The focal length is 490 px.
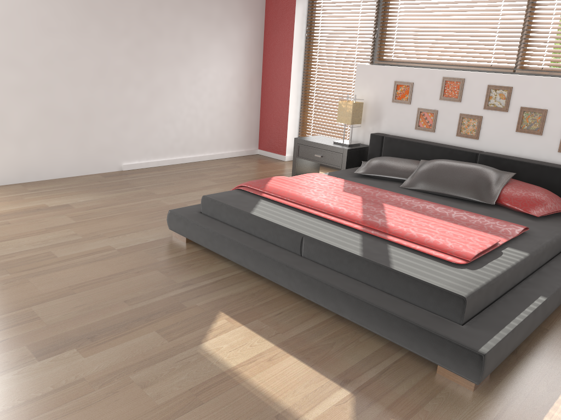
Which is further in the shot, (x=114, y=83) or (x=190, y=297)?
(x=114, y=83)

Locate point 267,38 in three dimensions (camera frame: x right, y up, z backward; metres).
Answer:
(-0.16, 2.07, -5.86)

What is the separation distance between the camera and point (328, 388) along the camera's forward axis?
1893mm

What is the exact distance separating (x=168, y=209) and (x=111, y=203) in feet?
1.56

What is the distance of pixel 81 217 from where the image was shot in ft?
11.8

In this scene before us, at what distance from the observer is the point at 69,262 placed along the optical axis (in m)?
2.83

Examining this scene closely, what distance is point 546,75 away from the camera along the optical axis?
3.99 meters

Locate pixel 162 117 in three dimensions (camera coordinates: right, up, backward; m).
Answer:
(-1.26, 0.99, -5.19)

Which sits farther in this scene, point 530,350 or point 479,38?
point 479,38

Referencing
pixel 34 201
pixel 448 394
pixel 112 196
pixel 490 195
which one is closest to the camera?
pixel 448 394

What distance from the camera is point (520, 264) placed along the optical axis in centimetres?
245

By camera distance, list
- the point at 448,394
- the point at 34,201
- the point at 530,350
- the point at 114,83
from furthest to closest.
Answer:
the point at 114,83, the point at 34,201, the point at 530,350, the point at 448,394

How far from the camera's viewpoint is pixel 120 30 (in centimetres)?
463

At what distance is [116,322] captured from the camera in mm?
2249

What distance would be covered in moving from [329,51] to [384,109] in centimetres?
122

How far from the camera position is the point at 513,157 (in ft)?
12.6

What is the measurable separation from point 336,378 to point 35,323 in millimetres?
1365

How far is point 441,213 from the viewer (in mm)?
3076

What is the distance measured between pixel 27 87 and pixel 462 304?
3.92 metres

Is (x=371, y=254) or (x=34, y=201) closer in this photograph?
(x=371, y=254)

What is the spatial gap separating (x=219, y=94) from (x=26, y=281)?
11.8ft

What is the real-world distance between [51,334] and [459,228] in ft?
7.04

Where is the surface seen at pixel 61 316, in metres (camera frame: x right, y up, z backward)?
(-1.02, -0.50, -2.27)
